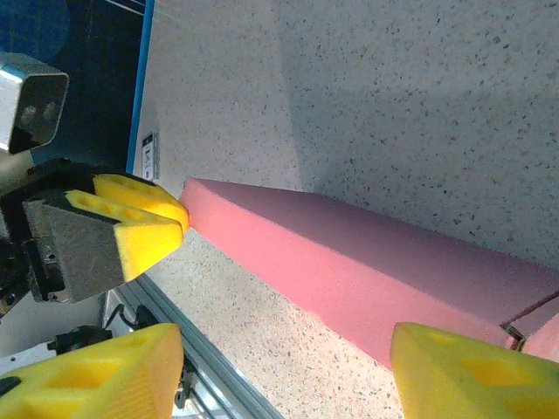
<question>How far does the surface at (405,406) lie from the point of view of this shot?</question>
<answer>It's roughly 8.4 cm from the lens.</answer>
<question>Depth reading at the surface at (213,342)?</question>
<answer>Close to 43.2 cm.</answer>
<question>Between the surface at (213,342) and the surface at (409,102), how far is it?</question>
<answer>About 35.4 cm apart.</answer>
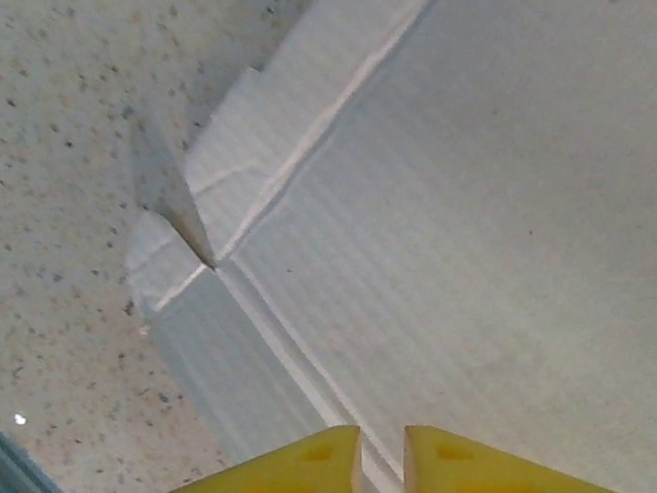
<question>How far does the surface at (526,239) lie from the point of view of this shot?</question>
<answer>It's roughly 10.0 cm from the lens.</answer>
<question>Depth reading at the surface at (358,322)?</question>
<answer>Close to 11.9 cm.</answer>
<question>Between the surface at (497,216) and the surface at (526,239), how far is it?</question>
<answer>About 0.7 cm apart.</answer>
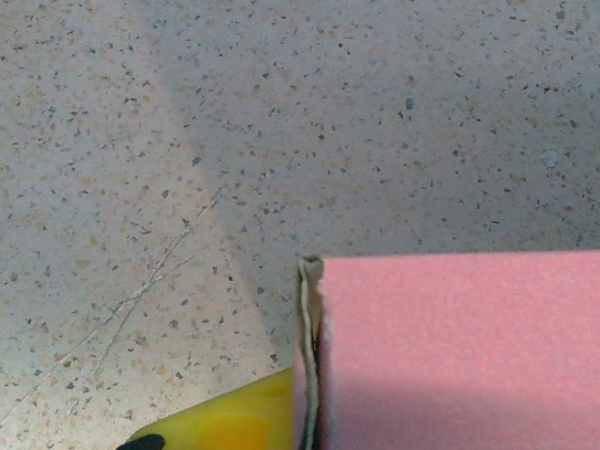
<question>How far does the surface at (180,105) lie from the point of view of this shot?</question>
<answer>It's roughly 19.0 cm from the lens.</answer>
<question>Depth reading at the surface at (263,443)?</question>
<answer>Close to 6.7 cm.</answer>
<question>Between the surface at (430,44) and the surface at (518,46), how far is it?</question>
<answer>About 4.0 cm apart.</answer>
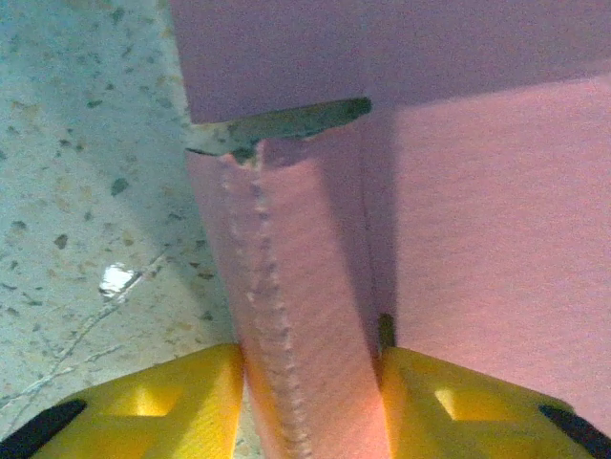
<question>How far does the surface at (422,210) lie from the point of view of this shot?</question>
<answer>It's roughly 8.2 cm from the lens.</answer>
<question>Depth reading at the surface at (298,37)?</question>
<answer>Close to 6.9 cm.</answer>
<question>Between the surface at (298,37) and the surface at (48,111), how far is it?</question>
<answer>About 5.1 cm apart.</answer>
